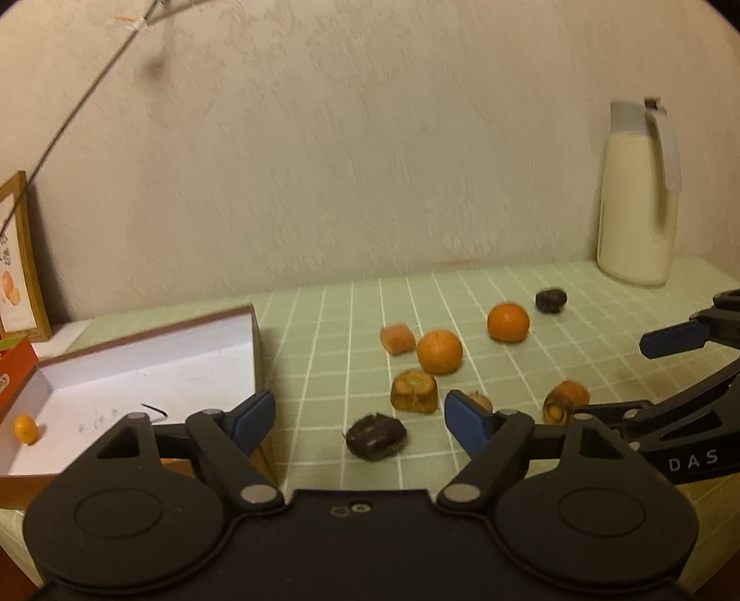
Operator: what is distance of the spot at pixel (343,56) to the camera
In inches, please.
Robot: Close to 14.8 in.
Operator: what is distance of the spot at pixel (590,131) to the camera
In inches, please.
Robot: Close to 16.1 in.
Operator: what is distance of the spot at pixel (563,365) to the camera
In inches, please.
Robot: Close to 10.9 in.
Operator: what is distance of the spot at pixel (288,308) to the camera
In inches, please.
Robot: Close to 17.4 in.
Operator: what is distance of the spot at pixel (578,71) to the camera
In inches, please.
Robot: Close to 14.3 in.
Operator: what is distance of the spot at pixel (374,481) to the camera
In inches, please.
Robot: Close to 8.0 in.
